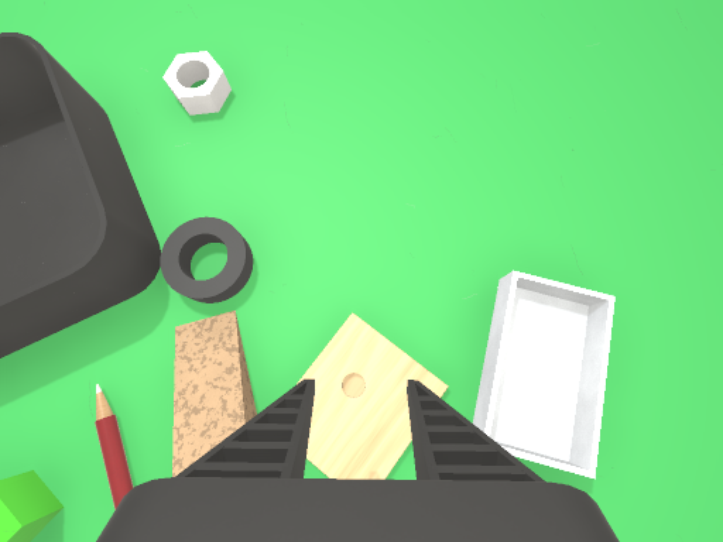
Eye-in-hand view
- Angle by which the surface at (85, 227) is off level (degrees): 0 deg
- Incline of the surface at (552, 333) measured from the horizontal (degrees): 0 deg
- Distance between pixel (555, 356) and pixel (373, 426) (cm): 13 cm
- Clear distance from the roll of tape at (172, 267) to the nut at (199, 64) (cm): 9 cm
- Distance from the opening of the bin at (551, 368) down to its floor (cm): 2 cm
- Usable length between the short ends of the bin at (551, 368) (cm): 10 cm
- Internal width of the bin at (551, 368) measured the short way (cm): 6 cm
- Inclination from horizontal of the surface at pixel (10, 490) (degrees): 90 deg
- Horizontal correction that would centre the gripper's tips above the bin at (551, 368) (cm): 11 cm
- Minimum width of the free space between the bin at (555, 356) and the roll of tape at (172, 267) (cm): 17 cm
